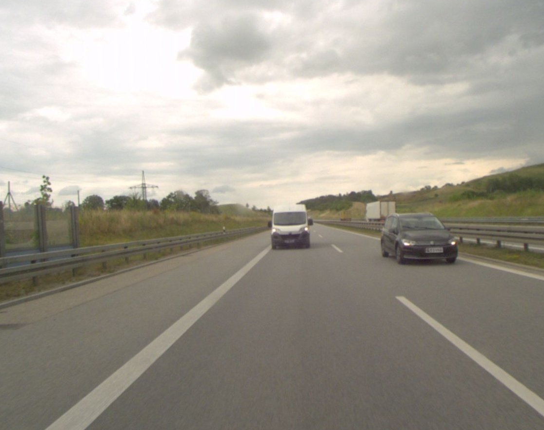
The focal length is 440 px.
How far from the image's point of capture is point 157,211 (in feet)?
112

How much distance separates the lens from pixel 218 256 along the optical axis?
21233 millimetres

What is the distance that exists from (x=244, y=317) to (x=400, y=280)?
513 centimetres

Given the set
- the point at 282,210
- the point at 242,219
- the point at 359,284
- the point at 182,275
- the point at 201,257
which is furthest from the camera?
the point at 242,219

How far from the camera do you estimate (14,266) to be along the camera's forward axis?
1062 cm

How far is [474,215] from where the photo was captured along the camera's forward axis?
201ft

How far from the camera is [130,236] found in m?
24.9

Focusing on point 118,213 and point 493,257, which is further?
point 118,213

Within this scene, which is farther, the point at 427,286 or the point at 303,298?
the point at 427,286

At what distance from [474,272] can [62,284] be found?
37.5ft

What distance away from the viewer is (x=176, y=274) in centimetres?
1467

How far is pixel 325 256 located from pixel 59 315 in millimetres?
12273

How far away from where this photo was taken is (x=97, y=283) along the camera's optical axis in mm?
12905

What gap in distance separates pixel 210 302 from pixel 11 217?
1308 centimetres

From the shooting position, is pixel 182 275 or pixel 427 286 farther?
pixel 182 275

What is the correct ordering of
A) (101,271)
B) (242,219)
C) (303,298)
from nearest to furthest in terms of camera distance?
(303,298), (101,271), (242,219)

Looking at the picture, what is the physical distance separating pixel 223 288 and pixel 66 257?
4935 millimetres

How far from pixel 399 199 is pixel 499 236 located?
55166 millimetres

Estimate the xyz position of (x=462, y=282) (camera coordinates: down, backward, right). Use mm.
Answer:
(1620, -10298, 4572)

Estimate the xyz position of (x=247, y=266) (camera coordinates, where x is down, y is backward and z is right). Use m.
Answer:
(1.88, -16.18, -0.85)

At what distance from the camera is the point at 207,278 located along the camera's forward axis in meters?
13.2

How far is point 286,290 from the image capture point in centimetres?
1040

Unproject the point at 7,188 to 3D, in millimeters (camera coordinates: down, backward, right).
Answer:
(-1034, -18344, -10414)
